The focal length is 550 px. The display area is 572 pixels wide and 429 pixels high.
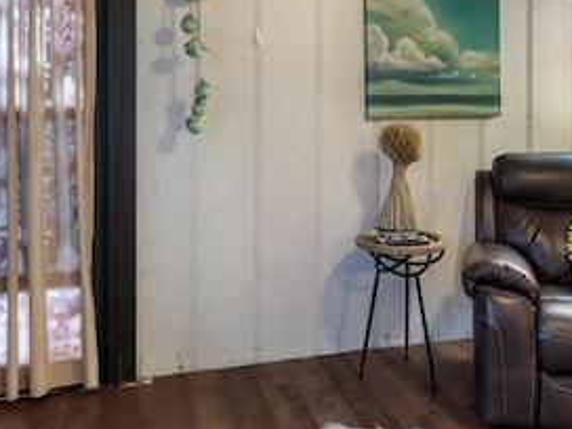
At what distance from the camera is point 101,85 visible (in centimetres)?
231

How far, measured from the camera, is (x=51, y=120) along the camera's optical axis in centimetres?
227

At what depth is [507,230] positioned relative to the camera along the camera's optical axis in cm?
254

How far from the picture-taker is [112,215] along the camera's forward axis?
2.39 m

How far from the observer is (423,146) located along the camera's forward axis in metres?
2.72

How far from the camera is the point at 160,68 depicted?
2389 millimetres

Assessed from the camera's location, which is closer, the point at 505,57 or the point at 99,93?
the point at 99,93

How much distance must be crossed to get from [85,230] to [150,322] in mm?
510

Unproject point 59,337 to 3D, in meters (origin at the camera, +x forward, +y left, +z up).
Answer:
(2.45, 0.92, -0.48)

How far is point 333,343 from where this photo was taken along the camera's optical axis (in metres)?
2.81

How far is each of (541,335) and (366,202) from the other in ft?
3.36

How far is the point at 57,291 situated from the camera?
240 cm

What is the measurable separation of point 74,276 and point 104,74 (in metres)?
0.84

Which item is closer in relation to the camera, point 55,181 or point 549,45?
point 55,181

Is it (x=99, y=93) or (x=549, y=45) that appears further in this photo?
(x=549, y=45)

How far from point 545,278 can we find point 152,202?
1.78m

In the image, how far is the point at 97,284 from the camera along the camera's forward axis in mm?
2454

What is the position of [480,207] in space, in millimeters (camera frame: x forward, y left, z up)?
(2569, -924, 48)

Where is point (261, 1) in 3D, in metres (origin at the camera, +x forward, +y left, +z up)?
(2.43, 0.11, 0.99)

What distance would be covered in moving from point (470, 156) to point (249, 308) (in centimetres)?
134

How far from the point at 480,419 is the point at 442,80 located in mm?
1515
